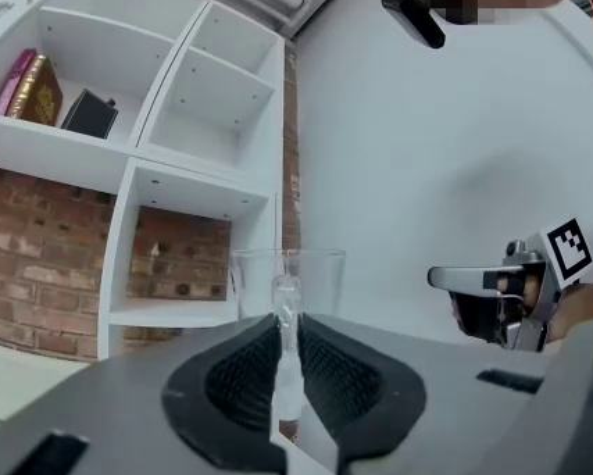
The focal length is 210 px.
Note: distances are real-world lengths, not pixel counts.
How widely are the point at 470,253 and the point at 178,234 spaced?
0.782 m

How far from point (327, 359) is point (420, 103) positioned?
74.3 cm

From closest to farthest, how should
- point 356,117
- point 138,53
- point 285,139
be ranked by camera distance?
point 138,53
point 356,117
point 285,139

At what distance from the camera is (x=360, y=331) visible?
9.1 centimetres

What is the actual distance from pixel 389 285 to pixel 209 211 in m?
0.536

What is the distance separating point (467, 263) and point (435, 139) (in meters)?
0.343

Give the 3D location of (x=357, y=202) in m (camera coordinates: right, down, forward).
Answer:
(0.208, -0.117, 0.692)

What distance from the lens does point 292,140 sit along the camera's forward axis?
954 mm

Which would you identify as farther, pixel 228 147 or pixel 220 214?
pixel 228 147

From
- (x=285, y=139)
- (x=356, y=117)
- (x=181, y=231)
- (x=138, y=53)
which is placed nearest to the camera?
(x=138, y=53)

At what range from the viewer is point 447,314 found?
1.464 feet

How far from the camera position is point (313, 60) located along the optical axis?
97.9 cm

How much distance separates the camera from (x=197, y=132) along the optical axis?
1.913 ft

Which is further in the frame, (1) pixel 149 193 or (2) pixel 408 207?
(2) pixel 408 207

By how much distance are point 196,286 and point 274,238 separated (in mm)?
348

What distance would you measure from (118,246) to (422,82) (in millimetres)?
891

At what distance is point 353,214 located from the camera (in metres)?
0.700

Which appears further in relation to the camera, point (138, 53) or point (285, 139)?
point (285, 139)

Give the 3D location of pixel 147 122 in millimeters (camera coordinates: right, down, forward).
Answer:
(-263, -199, 285)

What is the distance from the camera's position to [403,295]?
0.542m

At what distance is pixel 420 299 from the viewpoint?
0.506 meters

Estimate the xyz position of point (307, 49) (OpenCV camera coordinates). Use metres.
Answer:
(0.093, -1.206, 1.043)

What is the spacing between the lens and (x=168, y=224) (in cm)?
56.5
